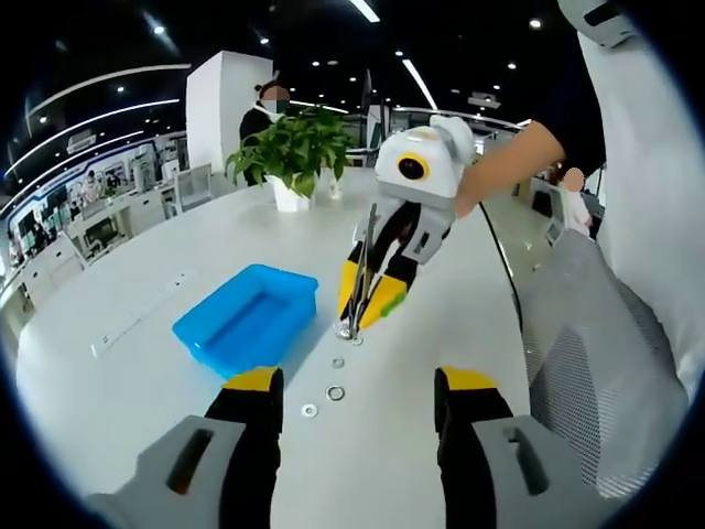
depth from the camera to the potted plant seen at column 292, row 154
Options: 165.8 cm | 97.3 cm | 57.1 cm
57.1 cm
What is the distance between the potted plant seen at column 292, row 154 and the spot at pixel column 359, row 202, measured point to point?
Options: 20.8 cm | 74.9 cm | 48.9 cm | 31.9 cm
31.9 cm
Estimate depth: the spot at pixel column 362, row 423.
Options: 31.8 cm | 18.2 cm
18.2 cm
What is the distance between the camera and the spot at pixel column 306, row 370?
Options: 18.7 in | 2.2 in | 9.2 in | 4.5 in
9.2 in
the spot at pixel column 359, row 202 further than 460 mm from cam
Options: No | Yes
Yes
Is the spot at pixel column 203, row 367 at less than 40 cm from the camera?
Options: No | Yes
Yes
